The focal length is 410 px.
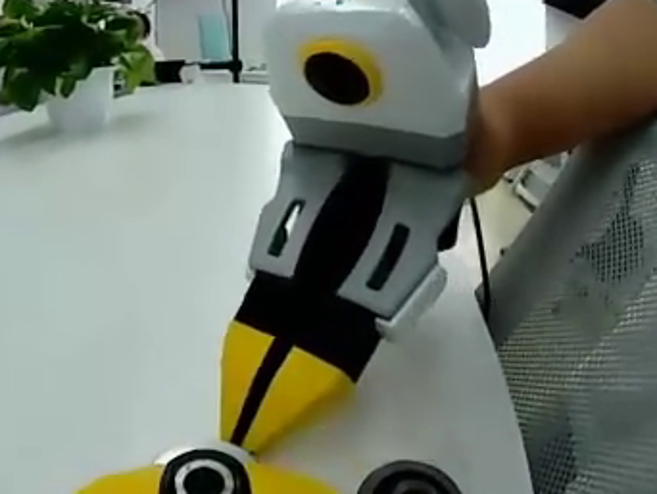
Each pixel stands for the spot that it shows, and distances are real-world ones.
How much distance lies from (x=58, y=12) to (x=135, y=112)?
37.5cm

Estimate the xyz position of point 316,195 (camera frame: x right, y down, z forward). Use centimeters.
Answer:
(-0.5, -2.1, 16.7)

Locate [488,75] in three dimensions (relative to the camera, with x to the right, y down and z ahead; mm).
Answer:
(2465, -2451, 5260)

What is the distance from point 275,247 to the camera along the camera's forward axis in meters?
0.165

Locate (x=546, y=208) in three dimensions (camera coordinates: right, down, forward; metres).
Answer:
(0.165, -0.031, 0.271)

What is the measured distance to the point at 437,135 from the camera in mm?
135

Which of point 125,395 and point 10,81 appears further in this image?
point 10,81

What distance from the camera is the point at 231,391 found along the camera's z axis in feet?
0.456

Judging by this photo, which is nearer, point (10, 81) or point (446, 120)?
point (446, 120)

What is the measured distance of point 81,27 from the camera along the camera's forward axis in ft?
1.815

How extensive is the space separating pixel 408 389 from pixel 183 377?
0.111 meters

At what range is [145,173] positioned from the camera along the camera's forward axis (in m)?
0.439

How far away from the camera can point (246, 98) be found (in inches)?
48.56

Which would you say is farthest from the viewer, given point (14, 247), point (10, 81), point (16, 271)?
point (10, 81)

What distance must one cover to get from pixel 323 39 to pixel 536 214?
23.1cm

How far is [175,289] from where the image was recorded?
0.239 meters

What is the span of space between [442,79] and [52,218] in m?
0.343

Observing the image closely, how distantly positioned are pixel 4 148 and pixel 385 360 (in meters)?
0.740

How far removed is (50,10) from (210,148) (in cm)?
44.8

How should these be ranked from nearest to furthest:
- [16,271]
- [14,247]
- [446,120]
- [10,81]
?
[446,120] < [16,271] < [14,247] < [10,81]

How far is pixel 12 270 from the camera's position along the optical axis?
0.737ft

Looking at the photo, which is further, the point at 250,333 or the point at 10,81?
the point at 10,81

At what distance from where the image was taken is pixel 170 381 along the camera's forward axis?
0.171m
